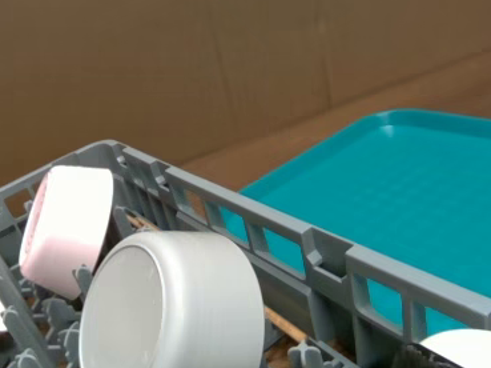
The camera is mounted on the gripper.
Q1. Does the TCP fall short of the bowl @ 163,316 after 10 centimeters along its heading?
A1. no

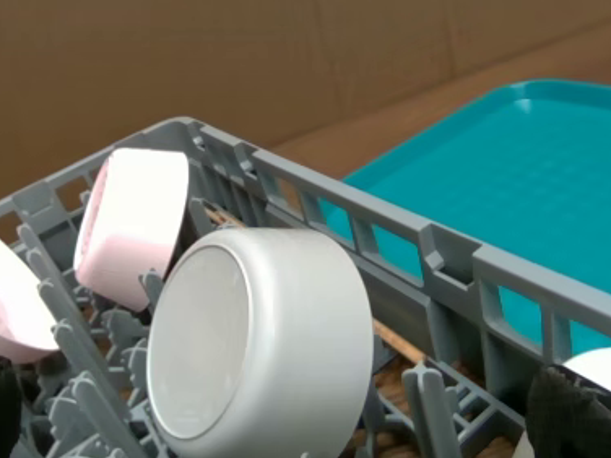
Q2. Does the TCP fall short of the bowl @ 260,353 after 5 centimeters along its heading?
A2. yes

